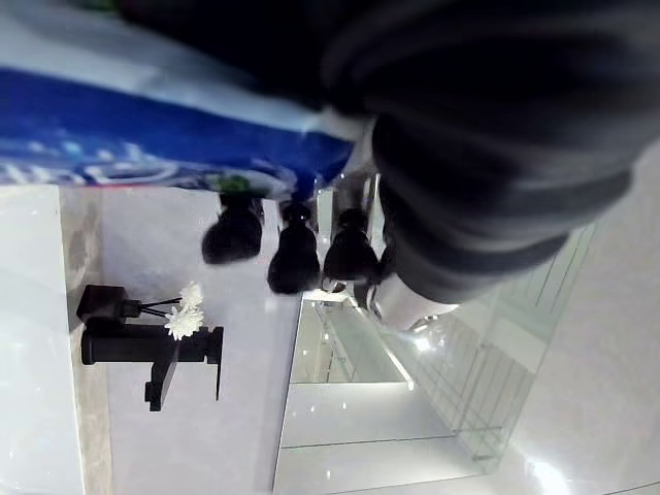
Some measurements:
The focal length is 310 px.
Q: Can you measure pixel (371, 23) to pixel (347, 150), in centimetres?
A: 3.8 centimetres.
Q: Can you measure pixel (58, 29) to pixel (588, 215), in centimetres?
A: 9.8 centimetres.
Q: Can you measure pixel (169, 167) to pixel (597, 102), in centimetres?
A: 8.3 centimetres.
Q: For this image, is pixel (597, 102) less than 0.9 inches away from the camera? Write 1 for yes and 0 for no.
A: 0
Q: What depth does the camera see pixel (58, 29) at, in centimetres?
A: 4.9 centimetres.
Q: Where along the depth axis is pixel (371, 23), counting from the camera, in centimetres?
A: 5.0 centimetres.
